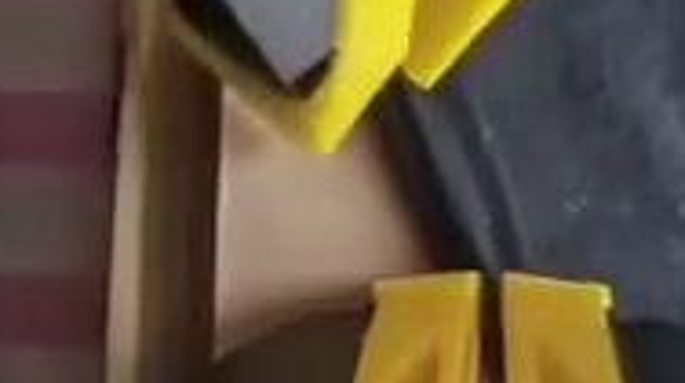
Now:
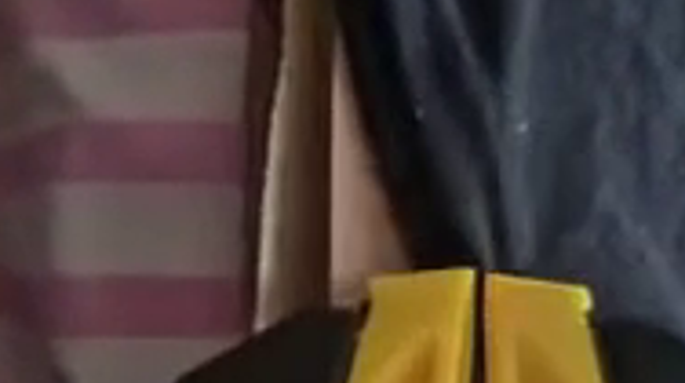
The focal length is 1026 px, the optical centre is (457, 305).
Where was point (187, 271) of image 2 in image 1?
out of view
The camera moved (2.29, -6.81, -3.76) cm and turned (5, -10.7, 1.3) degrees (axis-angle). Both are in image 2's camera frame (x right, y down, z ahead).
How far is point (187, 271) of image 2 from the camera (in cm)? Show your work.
Same point in image 1: out of view, so can't triangulate
Depth ~ 29.5 cm
